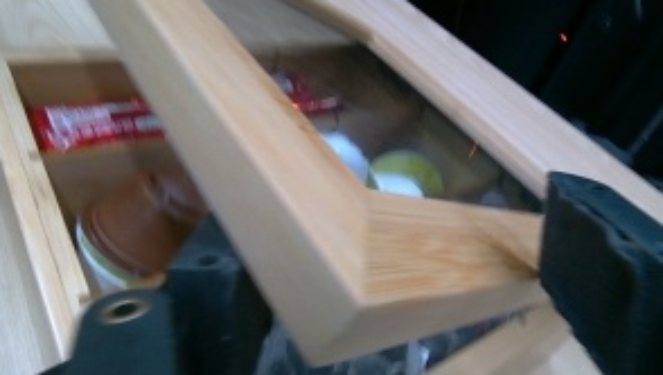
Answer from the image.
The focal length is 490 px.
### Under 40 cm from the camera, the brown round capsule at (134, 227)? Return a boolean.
True

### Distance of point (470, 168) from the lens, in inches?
Approximately 11.3 in

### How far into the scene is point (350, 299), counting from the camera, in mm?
Approximately 64 mm

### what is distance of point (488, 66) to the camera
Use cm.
Approximately 59.6 cm

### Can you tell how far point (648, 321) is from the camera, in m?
Approximately 0.066 m

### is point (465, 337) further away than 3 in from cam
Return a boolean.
True

